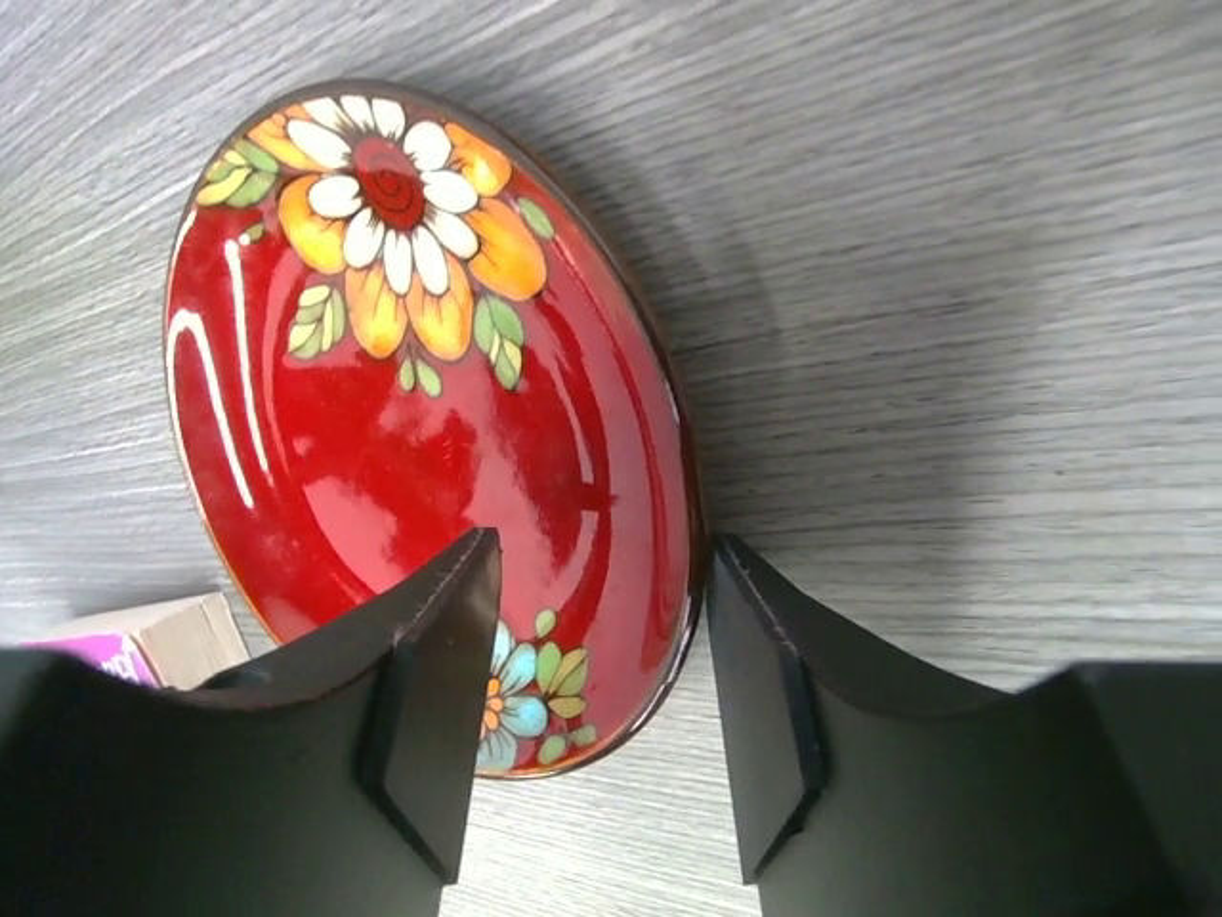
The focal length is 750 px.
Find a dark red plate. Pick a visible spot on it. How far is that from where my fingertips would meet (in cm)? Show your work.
Where the fingertips would meet: pixel (599, 548), depth ≈ 14.9 cm
Dark red plate: pixel (413, 358), depth ≈ 16.8 cm
Ahead = object depth - fingertip depth = 16.8 - 14.9 = 1.9 cm
Right of the fingertips ≈ -4.2 cm
Down from the fingertips ≈ -4.0 cm
Straight-line distance = sqrt(ahead^2 + right^2 + down^2) = sqrt(1.9^2 + (-4.2)^2 + (-4.0)^2) = 6.1 cm
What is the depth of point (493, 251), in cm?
14.4
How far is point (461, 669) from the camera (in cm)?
11.2
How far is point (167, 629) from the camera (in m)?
0.241
